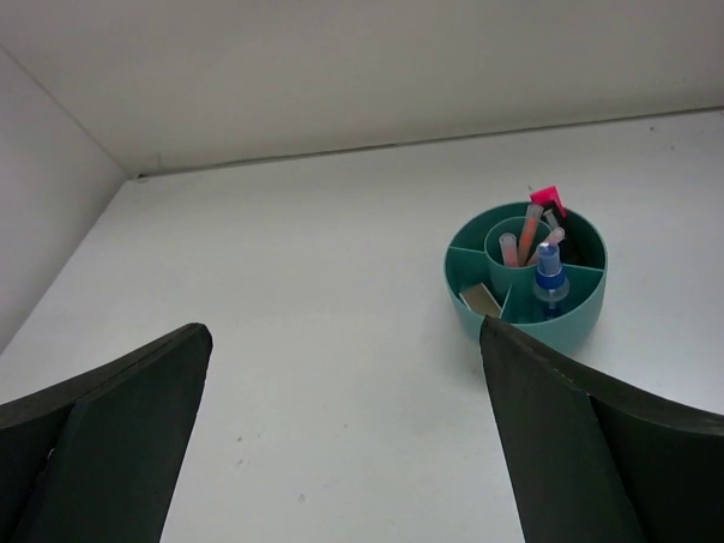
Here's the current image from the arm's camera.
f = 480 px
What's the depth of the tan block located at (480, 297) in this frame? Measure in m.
0.473 m.
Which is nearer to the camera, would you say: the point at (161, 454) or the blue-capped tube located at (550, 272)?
The point at (161, 454).
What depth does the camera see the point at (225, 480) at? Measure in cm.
51.6 cm.
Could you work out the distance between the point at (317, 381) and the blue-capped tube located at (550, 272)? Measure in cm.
29.7 cm.
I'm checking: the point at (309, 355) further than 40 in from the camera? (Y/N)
N.
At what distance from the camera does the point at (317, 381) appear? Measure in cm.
55.4 cm.
